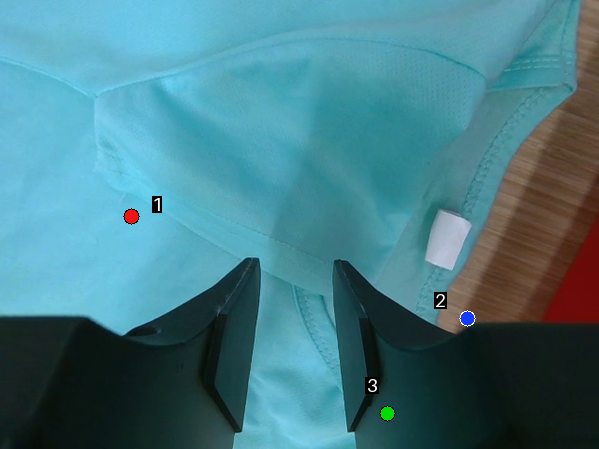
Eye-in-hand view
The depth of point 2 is 0.194 m.
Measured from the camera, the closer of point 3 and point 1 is point 3.
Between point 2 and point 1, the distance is 0.192 m.
